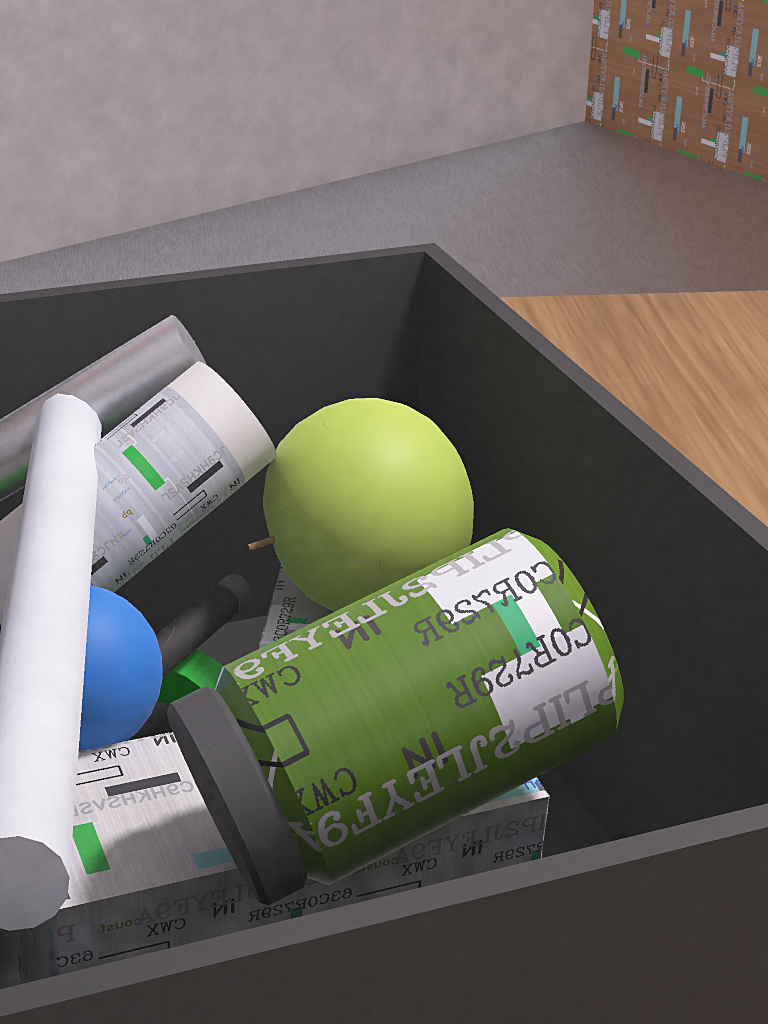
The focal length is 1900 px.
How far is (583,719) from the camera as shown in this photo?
537mm

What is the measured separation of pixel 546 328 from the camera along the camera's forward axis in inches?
46.24

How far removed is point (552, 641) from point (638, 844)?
0.08m

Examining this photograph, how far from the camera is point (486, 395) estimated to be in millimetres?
771

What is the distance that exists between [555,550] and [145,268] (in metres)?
2.57

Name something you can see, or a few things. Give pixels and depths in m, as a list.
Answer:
- jar (399,713): 0.519 m

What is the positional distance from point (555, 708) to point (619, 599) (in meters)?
0.16

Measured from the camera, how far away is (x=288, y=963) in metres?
0.43

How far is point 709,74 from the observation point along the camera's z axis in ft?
12.28

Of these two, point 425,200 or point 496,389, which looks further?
point 425,200

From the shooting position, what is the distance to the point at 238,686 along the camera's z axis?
527 millimetres

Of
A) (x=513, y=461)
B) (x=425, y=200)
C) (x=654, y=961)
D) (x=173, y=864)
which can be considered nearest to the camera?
(x=654, y=961)

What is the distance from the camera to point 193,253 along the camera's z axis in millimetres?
3294

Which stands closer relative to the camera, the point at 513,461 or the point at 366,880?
the point at 366,880

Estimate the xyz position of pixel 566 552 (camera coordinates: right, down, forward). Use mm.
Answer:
(69, 15, 723)

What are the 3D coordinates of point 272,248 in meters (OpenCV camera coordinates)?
(-0.195, -0.461, 3.325)

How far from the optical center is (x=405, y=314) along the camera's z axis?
819 millimetres

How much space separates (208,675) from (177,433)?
0.10 meters
